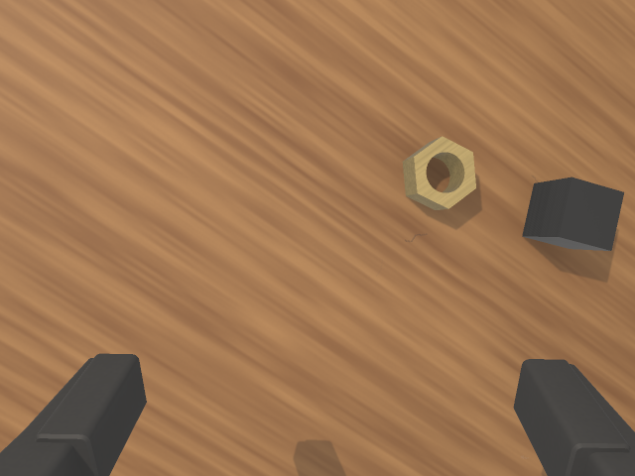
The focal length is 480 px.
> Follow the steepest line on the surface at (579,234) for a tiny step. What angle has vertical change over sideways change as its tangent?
0 deg
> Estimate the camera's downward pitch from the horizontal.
80 deg
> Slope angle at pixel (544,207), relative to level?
90 deg
